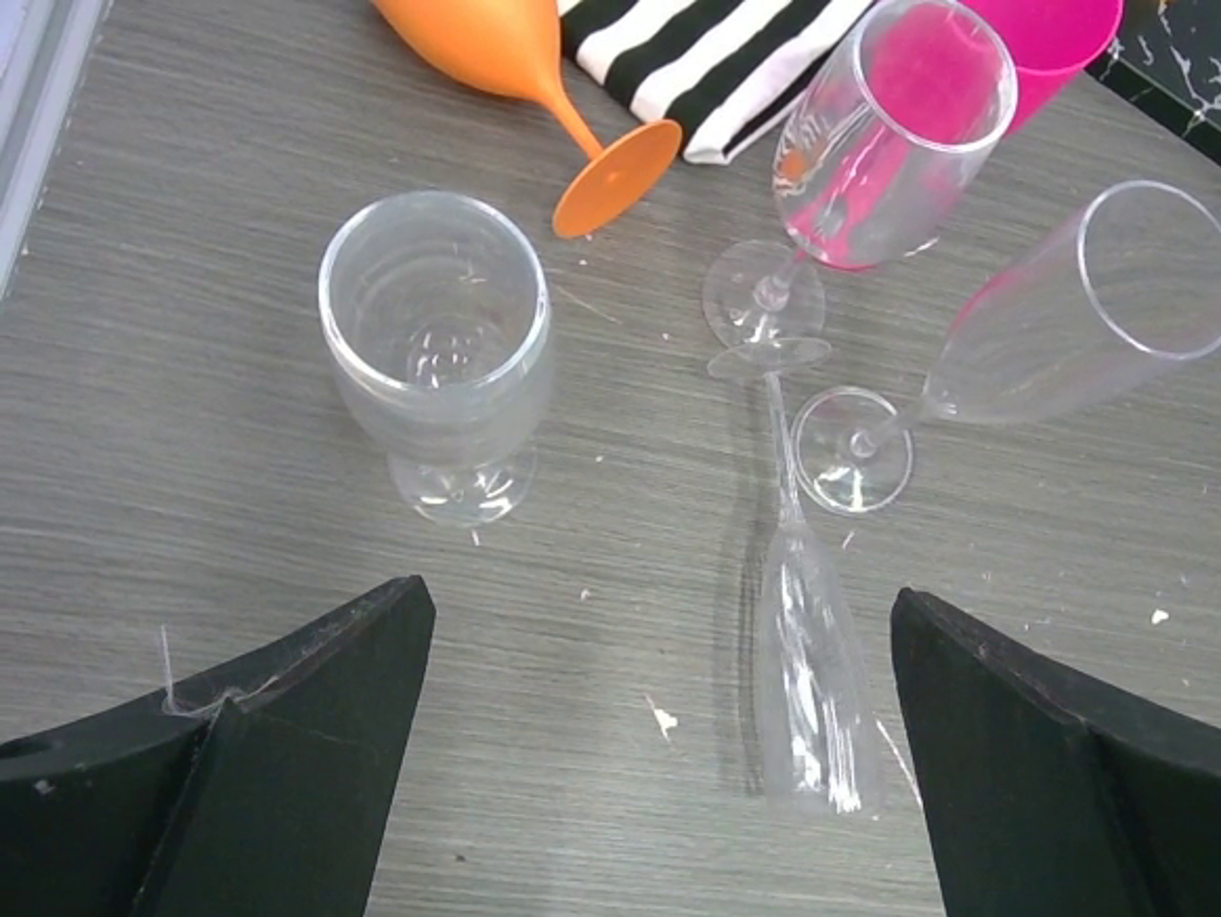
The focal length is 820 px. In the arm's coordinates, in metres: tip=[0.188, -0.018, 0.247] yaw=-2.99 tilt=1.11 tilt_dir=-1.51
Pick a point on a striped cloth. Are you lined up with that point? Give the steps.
Striped cloth: at (720, 68)
Going straight down, the gripper lands at: (567, 652)
Gap right in the image ≈ 0.068 m
Gap up in the image ≈ 0.306 m
Image right, in the arm's axes = (cos(yaw), sin(yaw)) = (cos(-2.99), sin(-2.99)) = (-0.989, -0.151)
Image up, in the arm's axes = (-sin(yaw), cos(yaw)) = (0.151, -0.989)
Move = gap right × image right + gap up × image up = 0.068 × (-0.989, -0.151) + 0.306 × (0.151, -0.989) = (-0.021, -0.313) m
Goal = tip + move = (0.188, -0.018) + (-0.021, -0.313) = (0.167, -0.331) m
Distance to move = √((-0.021)² + (-0.313)²) = 0.314 m
Lined up (within 0.02 m)? 0.314 ≥ 0.02, so no
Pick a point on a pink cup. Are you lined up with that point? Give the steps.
Pink cup: at (1052, 36)
Going straight down, the gripper lands at: (567, 652)
Gap right in the image ≈ 0.169 m
Gap up in the image ≈ 0.235 m
Image right, in the arm's axes = (cos(yaw), sin(yaw)) = (cos(-2.99), sin(-2.99)) = (-0.989, -0.151)
Image up, in the arm's axes = (-sin(yaw), cos(yaw)) = (0.151, -0.989)
Move = gap right × image right + gap up × image up = 0.169 × (-0.989, -0.151) + 0.235 × (0.151, -0.989) = (-0.132, -0.258) m
Goal = tip + move = (0.188, -0.018) + (-0.132, -0.258) = (0.056, -0.276) m
Distance to move = √((-0.132)² + (-0.258)²) = 0.290 m
Lined up (within 0.02 m)? 0.290 ≥ 0.02, so no
